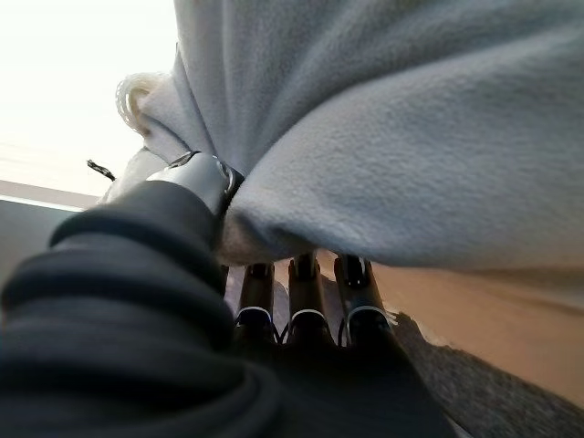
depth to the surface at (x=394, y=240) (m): 0.070
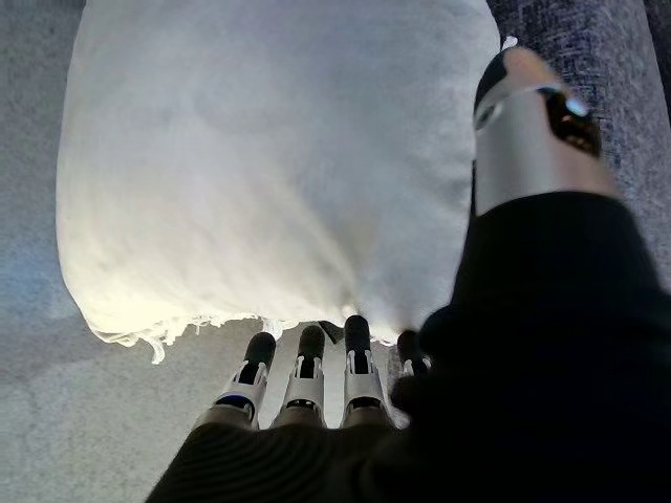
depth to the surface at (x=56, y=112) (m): 0.276
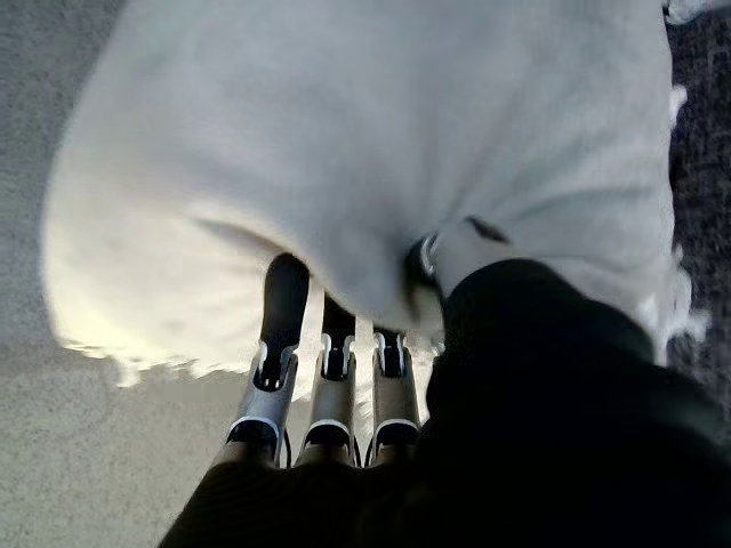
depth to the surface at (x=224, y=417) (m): 0.311
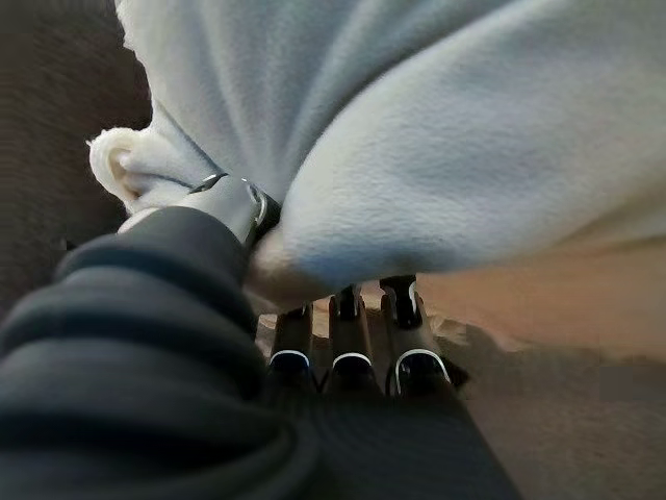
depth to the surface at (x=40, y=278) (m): 0.569
